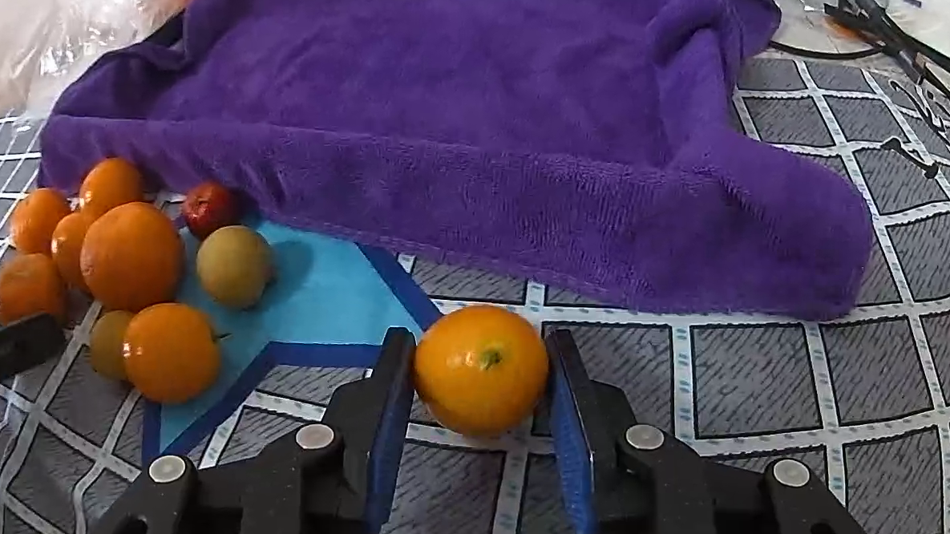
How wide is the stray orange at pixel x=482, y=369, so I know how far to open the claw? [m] about 0.030 m
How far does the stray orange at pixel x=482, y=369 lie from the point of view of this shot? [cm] about 10.0 cm
